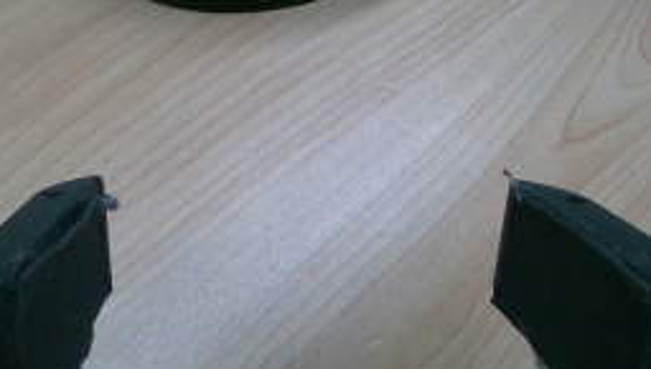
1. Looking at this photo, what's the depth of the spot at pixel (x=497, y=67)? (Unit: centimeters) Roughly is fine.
about 19 cm
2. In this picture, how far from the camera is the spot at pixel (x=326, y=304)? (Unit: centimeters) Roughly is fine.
about 14 cm
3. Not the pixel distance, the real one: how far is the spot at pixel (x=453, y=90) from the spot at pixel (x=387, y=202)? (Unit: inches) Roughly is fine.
about 2 in
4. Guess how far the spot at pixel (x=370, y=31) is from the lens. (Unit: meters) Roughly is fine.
about 0.20 m
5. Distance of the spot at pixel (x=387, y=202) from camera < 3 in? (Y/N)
N
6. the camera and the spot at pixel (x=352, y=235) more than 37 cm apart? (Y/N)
N
